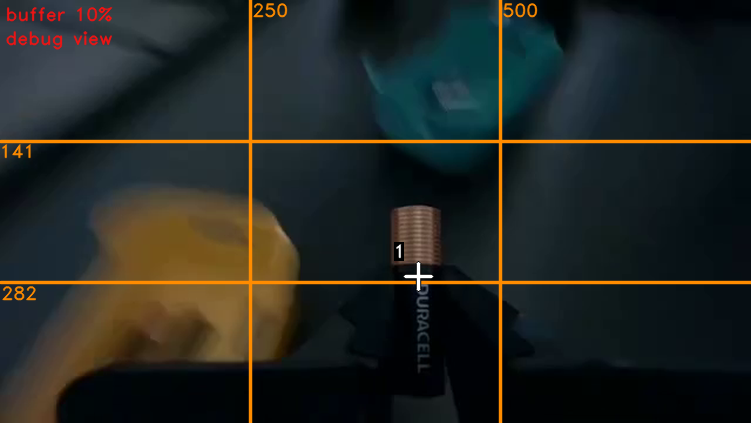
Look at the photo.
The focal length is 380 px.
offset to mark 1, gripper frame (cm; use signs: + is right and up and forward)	0.0, 0.6, -0.9
